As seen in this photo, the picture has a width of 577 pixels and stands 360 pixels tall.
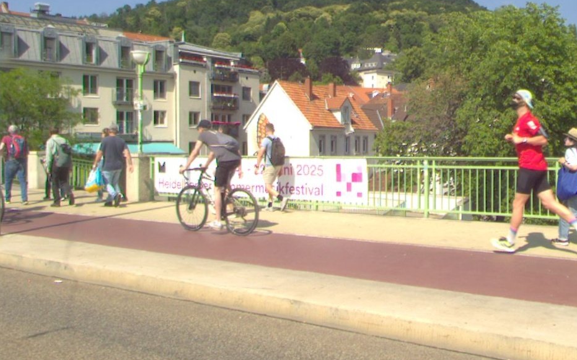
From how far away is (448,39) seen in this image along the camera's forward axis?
36.1m

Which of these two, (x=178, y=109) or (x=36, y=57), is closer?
(x=36, y=57)

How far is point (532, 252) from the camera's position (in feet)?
23.7

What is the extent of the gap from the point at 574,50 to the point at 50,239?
94.3ft

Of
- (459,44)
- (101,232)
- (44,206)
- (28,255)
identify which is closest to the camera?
(28,255)

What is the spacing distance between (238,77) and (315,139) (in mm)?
15004

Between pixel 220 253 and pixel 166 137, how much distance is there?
51.7 m

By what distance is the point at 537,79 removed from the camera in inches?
1106

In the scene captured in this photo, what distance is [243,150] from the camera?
364 inches

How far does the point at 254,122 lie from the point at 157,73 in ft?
32.4

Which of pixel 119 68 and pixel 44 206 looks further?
pixel 119 68

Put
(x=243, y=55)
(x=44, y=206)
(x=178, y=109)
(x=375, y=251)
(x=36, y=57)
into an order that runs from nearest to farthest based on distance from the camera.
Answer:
1. (x=375, y=251)
2. (x=44, y=206)
3. (x=36, y=57)
4. (x=178, y=109)
5. (x=243, y=55)

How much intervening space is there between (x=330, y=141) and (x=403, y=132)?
2039cm

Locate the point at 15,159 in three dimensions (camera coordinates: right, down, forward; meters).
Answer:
(-6.21, -0.48, 15.15)

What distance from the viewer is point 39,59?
50879 millimetres

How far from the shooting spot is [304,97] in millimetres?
54950

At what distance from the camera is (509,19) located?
30.5 m

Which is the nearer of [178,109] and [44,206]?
[44,206]

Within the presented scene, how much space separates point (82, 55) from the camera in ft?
175

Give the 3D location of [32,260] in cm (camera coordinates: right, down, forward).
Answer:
(-319, 97, 835)

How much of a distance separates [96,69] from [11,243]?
154 ft

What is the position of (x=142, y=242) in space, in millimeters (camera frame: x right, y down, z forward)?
(-2011, 835, 9000)

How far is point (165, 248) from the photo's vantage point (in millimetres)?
8494
